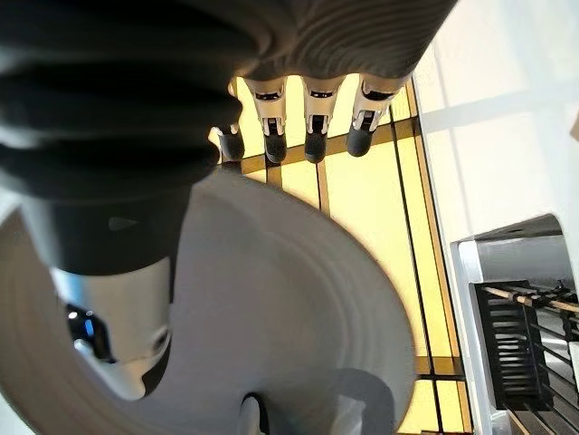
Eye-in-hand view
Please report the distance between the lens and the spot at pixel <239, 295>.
Roughly 18.0 cm.
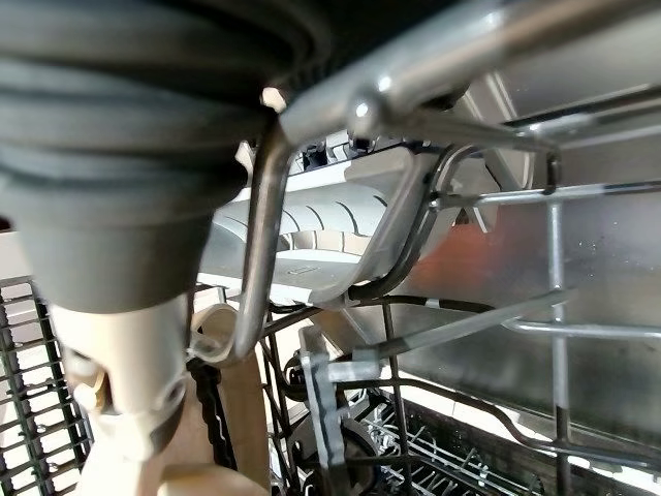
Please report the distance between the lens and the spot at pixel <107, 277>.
Roughly 9.2 cm.
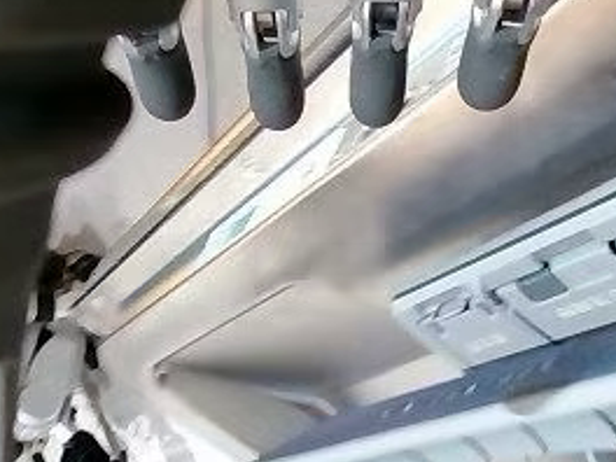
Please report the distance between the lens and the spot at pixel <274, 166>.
Roughly 35.4 cm.
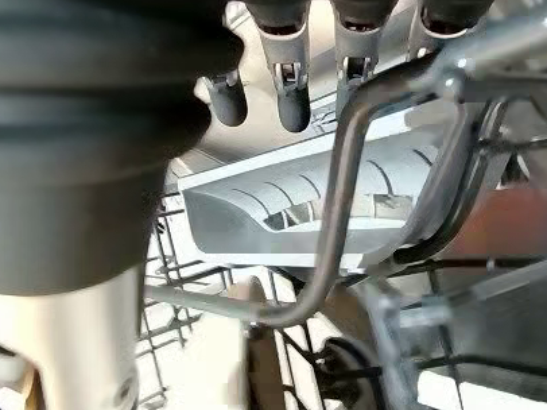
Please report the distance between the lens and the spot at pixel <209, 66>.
Roughly 6.4 cm.
